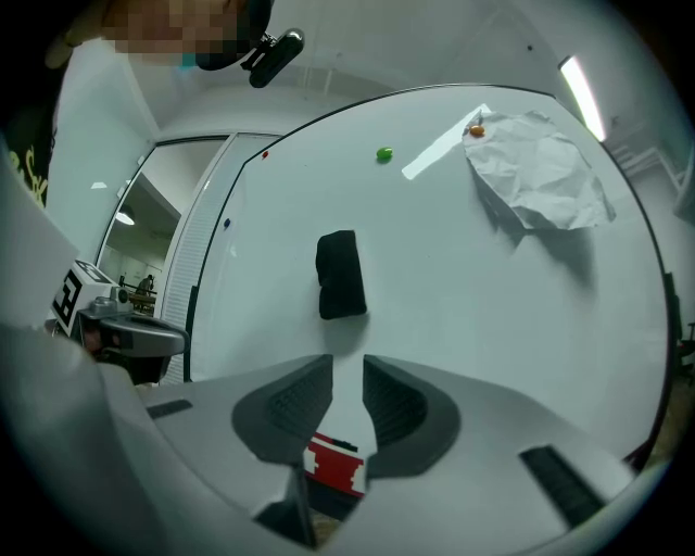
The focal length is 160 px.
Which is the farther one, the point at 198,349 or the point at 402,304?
the point at 198,349

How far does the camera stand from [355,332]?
7.85 inches

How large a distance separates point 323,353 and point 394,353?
9.5cm

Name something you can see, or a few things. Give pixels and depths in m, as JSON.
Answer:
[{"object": "green magnet", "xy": [383, 155], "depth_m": 0.257}]

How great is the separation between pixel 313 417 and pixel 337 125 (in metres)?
0.59

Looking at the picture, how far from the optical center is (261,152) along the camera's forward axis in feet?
1.89

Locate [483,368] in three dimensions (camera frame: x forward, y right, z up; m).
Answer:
(0.129, 0.146, -0.100)

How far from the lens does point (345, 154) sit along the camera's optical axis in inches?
12.30

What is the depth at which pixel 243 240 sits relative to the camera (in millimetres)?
383

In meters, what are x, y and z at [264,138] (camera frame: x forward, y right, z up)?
(1.122, -0.710, 1.198)

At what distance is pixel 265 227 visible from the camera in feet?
1.16

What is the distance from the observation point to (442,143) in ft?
0.73

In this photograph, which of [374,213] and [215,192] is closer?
[374,213]

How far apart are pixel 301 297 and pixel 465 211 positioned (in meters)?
0.27

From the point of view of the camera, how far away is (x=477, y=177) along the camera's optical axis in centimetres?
18.3

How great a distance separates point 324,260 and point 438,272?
138 mm

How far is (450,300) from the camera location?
0.541 ft

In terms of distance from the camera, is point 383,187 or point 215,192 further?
point 215,192
